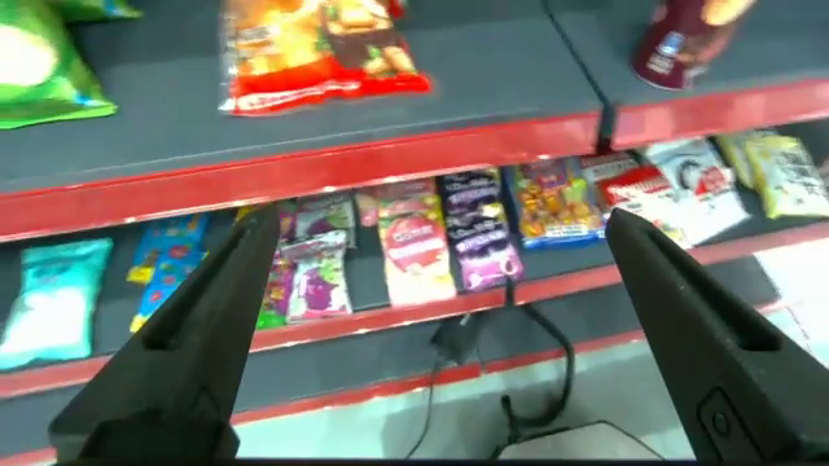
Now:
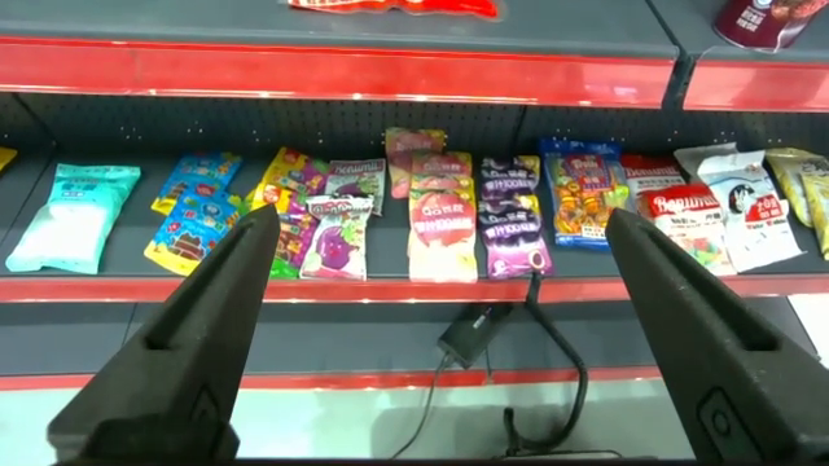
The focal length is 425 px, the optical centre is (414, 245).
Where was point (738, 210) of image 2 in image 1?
[687, 186]
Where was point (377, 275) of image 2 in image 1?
[361, 307]
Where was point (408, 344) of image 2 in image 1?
[402, 351]
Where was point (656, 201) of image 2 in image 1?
[610, 190]
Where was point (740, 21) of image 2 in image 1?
[653, 66]
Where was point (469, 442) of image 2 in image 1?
[473, 430]
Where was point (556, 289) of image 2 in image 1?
[531, 289]
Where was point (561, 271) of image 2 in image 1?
[533, 273]
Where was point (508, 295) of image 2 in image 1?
[488, 303]
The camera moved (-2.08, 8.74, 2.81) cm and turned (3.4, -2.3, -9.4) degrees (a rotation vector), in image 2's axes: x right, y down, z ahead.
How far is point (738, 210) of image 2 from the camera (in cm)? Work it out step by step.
In image 1: (687, 186)
Lens distortion: small
With the camera's turn undone = (687, 186) rotated by (-3.4, 2.3, 9.4) degrees = (715, 258)
Disparity in y = 258 − 210 = 48 px
Pixels from centre = 258 − 245 = 13 px
Depth = (focal length × move down − pixels from centre × move ahead) ÷ disparity = (425 × 8.74 − 13 × 2.81) ÷ 48 = (3714.5 − 36.53) ÷ 48 = 3677.97 ÷ 48 = 76.6 cm
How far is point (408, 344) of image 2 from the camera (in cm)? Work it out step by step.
In image 1: (402, 351)
Lens distortion: small
With the camera's turn undone = (402, 351) rotated by (-3.4, 2.3, 9.4) degrees = (399, 376)
Disparity in y = 376 − 344 = 32 px
Pixels from centre = 376 − 245 = 131 px
Depth = (focal length × move down − pixels from centre × move ahead) ÷ disparity = (425 × 8.74 − 131 × 2.81) ÷ 32 = (3714.5 − 368.11) ÷ 32 = 3346.39 ÷ 32 = 104.6 cm
